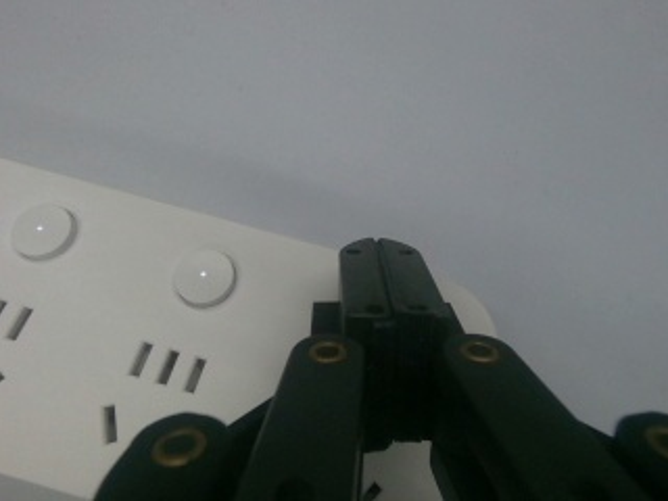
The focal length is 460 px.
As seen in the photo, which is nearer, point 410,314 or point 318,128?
point 410,314

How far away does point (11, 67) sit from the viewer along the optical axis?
6.56 inches

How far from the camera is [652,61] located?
0.651 ft

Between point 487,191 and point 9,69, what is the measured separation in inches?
7.19

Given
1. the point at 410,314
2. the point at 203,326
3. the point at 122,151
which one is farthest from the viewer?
the point at 122,151

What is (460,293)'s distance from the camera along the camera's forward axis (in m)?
0.096

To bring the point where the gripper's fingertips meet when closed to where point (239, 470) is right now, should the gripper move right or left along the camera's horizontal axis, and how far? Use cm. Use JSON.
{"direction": "left", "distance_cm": 1.9}

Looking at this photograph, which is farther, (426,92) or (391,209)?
(426,92)

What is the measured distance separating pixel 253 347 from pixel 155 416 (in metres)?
0.025

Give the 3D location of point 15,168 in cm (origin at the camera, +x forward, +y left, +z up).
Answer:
(11.6, 8.3, 2.1)

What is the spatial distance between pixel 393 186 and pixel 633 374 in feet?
0.315

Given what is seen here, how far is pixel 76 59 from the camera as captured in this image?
17.1 cm

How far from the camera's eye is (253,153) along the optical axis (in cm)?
16.1

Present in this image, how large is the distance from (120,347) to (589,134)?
7.11 inches

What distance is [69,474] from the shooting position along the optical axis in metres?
0.089

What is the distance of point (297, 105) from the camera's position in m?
0.172

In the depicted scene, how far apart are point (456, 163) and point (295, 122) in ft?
0.201

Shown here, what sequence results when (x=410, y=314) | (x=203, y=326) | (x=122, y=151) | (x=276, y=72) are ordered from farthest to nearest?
(x=276, y=72)
(x=122, y=151)
(x=203, y=326)
(x=410, y=314)

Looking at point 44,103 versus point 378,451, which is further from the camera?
point 44,103

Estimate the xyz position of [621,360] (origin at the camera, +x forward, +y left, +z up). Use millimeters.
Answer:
(143, -90, -34)

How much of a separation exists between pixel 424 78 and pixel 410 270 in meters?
0.121

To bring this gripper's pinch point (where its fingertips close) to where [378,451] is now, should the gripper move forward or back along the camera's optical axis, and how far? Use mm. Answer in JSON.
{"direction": "back", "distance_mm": 31}

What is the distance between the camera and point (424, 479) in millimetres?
81

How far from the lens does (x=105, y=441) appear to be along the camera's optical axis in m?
0.092

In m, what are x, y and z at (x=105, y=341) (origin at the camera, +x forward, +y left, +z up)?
(0.100, 0.051, -0.020)

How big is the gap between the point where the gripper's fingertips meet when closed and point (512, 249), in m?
0.069

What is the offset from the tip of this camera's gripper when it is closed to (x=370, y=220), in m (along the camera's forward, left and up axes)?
(0.042, -0.006, 0.017)
